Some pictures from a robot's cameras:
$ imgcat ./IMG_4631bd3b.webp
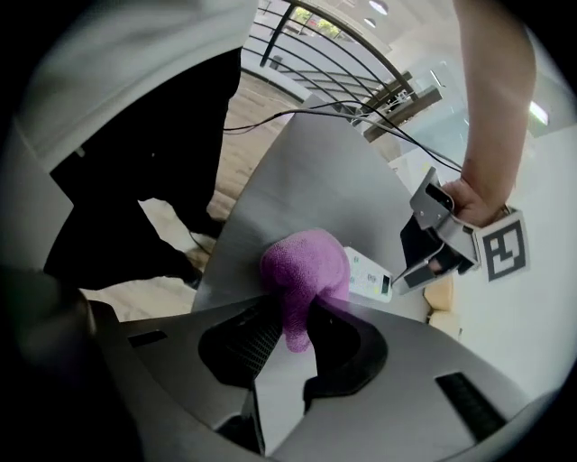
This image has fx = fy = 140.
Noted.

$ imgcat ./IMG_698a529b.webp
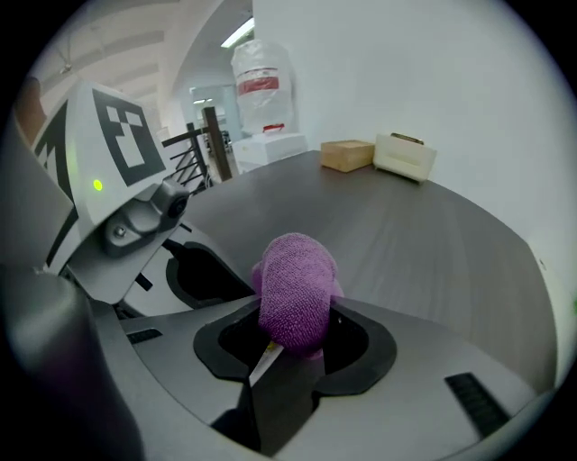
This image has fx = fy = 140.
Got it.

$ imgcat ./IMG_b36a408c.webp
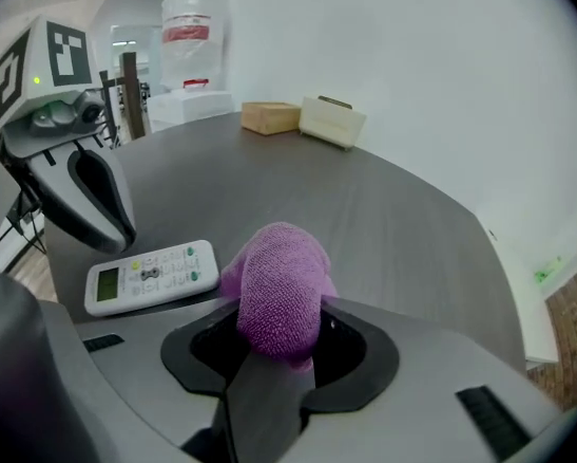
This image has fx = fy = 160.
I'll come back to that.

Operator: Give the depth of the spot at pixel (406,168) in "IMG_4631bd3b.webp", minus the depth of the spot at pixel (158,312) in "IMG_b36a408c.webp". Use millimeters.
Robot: 360 mm
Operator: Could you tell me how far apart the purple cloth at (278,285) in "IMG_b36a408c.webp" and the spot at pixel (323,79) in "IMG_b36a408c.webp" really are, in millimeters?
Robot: About 683 mm
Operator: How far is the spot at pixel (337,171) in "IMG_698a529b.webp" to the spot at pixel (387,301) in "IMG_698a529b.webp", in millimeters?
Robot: About 406 mm
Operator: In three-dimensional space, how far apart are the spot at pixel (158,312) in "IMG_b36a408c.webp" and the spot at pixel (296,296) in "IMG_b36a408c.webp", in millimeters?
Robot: About 130 mm
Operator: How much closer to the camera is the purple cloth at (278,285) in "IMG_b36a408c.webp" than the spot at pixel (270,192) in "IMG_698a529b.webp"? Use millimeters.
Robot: 257 mm
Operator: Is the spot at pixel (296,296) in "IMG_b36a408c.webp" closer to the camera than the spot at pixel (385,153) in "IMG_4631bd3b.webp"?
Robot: Yes
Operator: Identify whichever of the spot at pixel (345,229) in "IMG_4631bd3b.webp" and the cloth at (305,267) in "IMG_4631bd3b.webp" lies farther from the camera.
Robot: The spot at pixel (345,229) in "IMG_4631bd3b.webp"
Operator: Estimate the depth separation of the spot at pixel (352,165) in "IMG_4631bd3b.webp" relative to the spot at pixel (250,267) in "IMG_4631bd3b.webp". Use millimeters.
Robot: About 145 mm
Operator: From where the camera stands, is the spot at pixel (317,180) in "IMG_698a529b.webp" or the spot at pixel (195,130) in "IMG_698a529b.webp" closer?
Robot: The spot at pixel (317,180) in "IMG_698a529b.webp"
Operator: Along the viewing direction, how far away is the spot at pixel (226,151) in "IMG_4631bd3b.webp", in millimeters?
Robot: About 1091 mm
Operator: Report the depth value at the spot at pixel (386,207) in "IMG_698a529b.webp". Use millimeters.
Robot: About 264 mm
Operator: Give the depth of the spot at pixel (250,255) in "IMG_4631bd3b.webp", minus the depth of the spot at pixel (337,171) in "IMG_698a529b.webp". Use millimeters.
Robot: -290 mm
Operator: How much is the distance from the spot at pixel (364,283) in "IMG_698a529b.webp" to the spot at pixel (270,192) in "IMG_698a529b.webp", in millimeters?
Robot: About 283 mm
